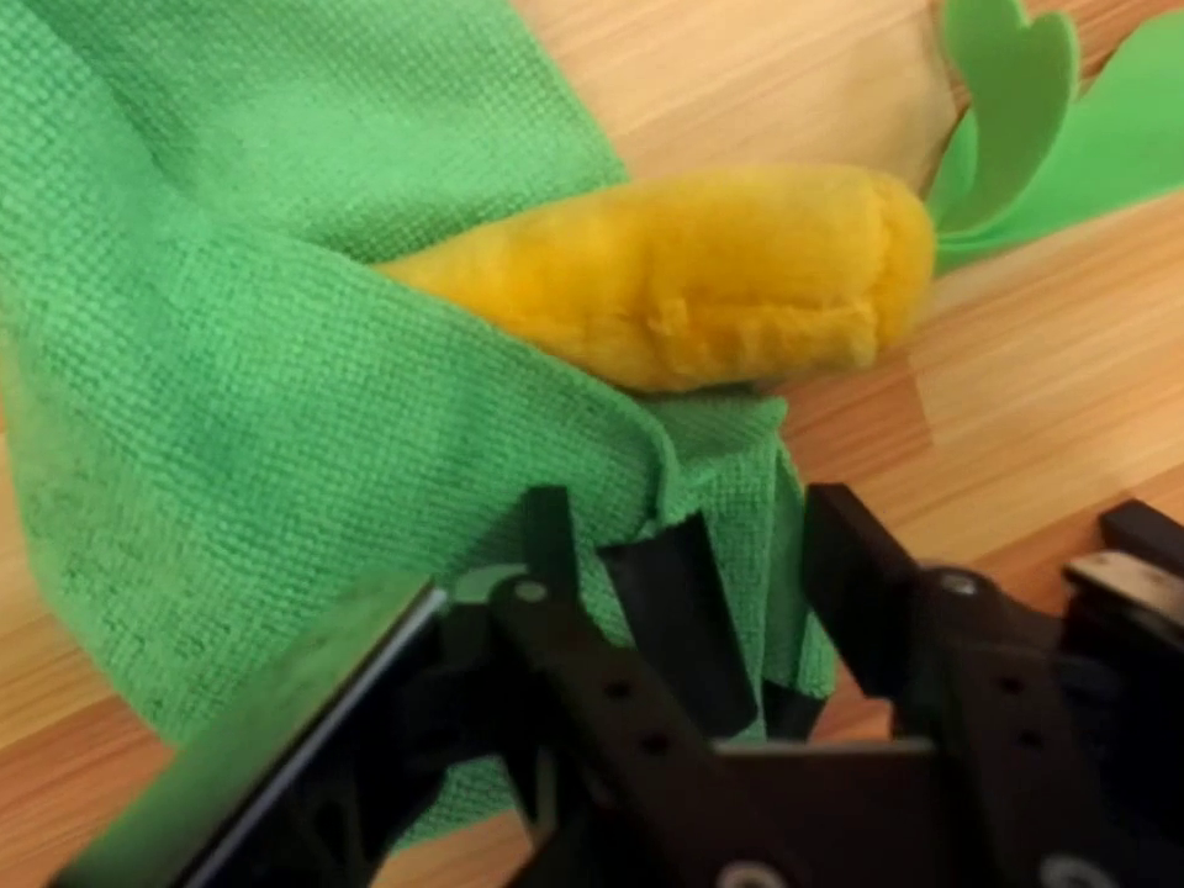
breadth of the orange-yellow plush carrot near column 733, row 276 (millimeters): 37
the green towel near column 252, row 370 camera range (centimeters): 16
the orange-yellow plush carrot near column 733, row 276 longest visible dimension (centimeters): 8
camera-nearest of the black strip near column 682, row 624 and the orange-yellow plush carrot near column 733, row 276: orange-yellow plush carrot
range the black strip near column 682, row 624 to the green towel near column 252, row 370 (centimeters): 9
